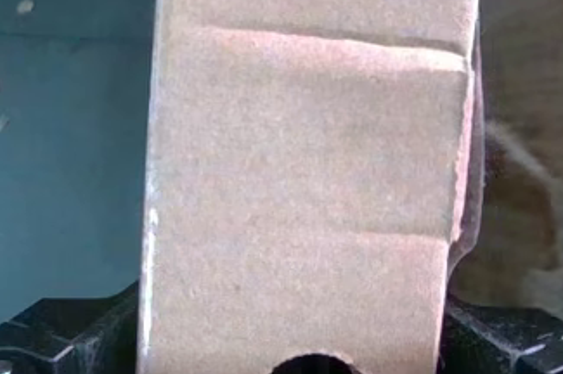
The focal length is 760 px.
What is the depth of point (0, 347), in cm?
11.7
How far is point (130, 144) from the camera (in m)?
0.36
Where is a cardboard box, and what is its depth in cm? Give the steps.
Position in the image: (316, 108)
Edge pixels: (147, 213), (458, 234)
Apparent span = √((458 - 147)² + (234 - 213)²) = 312 px
Real span ≈ 5.2 cm
Depth = focal length · real span / apparent span = 760 · 5.2 / 312 = 12.7 cm
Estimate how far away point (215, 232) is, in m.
0.12
